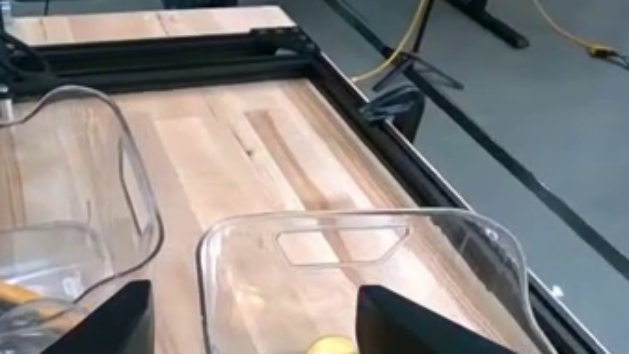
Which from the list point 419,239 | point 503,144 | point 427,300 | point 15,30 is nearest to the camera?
point 427,300

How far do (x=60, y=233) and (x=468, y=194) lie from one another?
1.808 metres

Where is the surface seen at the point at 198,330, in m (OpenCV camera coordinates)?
(-0.074, 0.097, 0.371)

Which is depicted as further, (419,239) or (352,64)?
(352,64)

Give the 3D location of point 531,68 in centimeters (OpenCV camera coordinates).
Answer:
(97.5, -49.6, 298.5)

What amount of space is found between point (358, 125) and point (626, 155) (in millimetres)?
2196

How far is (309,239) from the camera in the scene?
0.460 m

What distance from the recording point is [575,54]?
319.1cm

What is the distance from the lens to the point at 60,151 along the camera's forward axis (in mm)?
481

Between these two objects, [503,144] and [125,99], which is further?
[503,144]

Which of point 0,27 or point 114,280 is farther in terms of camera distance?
point 0,27

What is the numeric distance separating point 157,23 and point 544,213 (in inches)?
66.69

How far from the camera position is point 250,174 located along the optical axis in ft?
1.678

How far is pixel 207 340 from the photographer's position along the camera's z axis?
14.05 inches

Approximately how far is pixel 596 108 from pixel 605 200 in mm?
678

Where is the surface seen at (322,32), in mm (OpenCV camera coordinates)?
(26, -676, 2906)

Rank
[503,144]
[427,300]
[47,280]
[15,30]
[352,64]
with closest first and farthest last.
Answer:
[47,280], [427,300], [15,30], [503,144], [352,64]

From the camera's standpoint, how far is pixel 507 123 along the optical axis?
8.261ft

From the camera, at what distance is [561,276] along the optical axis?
1854 mm

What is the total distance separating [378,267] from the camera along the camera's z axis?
1.479 feet

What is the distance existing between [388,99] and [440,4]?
9.878 feet

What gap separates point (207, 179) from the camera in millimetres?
493

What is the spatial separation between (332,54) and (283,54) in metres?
2.099
